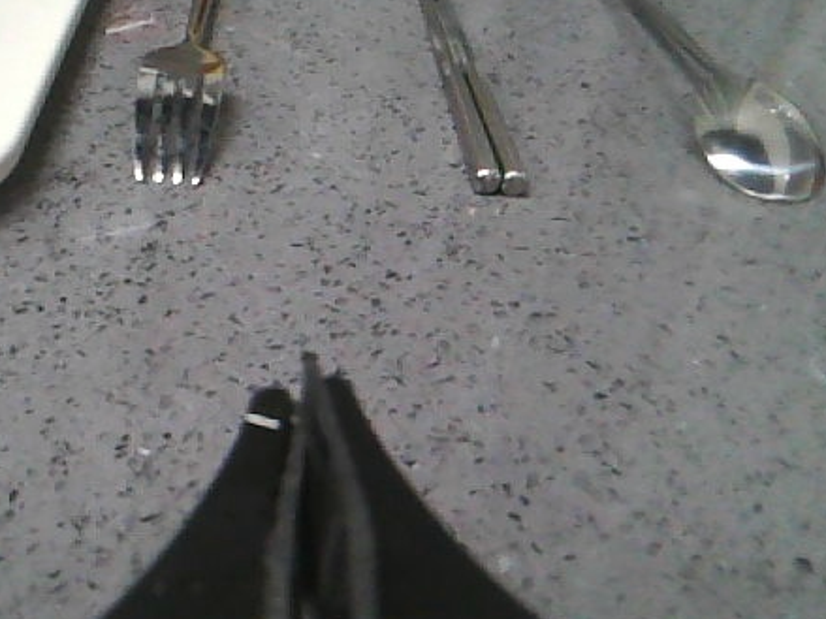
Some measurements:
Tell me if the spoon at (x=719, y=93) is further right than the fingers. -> yes
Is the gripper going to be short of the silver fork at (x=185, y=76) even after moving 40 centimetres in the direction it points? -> no
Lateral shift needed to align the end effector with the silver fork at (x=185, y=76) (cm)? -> With respect to the gripper tips, the lateral displacement of the silver fork at (x=185, y=76) is 3.3 centimetres left.
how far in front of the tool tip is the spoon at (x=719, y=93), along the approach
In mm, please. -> The fingertips would draw even with the spoon at (x=719, y=93) after a forward move of 193 millimetres.
